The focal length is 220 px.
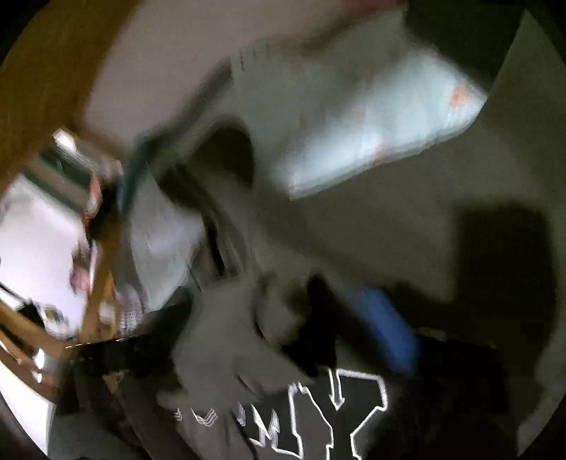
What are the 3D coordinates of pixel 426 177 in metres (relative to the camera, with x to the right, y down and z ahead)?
(0.125, -0.045, 0.151)

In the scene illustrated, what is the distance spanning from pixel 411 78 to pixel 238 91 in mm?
360

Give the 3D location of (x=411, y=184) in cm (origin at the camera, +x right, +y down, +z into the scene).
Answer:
(11.3, -3.9, 16.0)

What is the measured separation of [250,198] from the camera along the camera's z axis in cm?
28.0

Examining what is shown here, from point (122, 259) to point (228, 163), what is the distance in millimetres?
664

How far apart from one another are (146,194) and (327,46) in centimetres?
68.1

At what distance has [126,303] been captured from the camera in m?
0.596

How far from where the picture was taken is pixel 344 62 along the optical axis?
30.3 cm

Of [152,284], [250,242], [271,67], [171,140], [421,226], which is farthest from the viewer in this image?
[171,140]

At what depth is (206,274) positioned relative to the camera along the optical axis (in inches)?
12.14

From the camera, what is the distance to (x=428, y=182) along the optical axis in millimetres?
149

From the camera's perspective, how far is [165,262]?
48.0cm

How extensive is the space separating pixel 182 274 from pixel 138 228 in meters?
0.349

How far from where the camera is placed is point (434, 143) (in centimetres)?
15.3

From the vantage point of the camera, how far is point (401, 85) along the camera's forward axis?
202 mm

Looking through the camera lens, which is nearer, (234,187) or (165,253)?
(234,187)

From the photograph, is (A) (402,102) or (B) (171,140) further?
(B) (171,140)

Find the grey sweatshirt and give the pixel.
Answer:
(218, 348)
